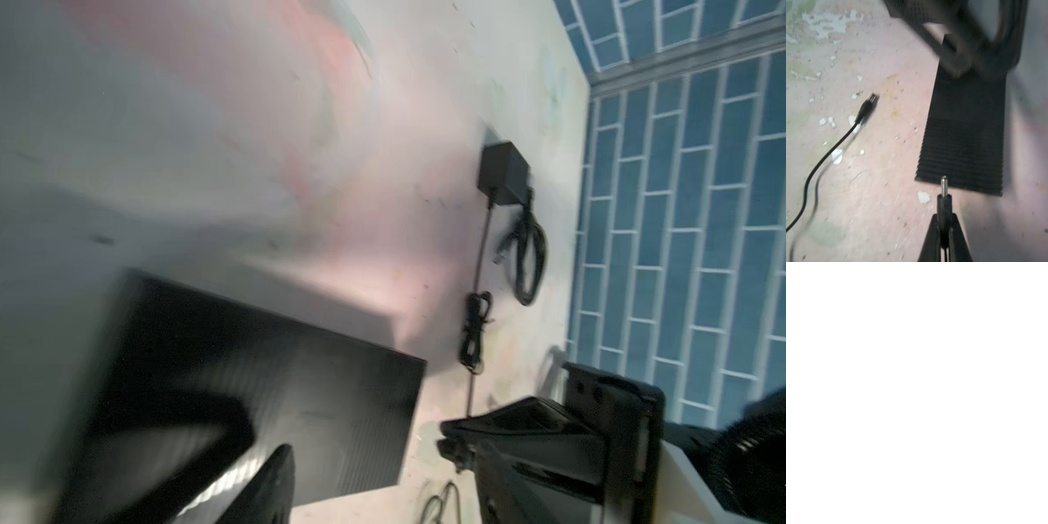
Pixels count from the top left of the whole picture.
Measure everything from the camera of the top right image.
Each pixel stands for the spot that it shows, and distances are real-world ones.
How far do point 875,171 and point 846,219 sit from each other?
0.044m

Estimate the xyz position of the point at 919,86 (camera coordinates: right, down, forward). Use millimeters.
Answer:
(4, -46, 172)

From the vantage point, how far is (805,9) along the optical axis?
250 millimetres

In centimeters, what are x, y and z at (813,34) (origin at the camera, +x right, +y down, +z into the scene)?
(-13.4, -12.0, 22.9)

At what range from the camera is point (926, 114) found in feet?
0.522

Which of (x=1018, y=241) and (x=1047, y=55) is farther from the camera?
(x=1047, y=55)

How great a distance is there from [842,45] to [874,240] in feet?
0.706

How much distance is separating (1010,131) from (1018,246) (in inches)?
3.70

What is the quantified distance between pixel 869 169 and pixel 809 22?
22.0 cm

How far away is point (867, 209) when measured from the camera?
139mm

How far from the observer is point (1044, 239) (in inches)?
4.00

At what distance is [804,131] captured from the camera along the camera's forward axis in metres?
0.179

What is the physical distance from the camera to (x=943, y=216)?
0.086 m

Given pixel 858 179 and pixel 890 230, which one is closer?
pixel 890 230

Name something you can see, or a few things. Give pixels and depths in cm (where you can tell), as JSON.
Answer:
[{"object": "plug", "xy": [868, 103], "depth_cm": 16.8}, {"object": "metal-tipped pin", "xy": [943, 192]}]

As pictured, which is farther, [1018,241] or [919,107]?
[919,107]

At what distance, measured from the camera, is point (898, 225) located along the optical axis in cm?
12.9

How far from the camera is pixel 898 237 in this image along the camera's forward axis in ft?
0.413
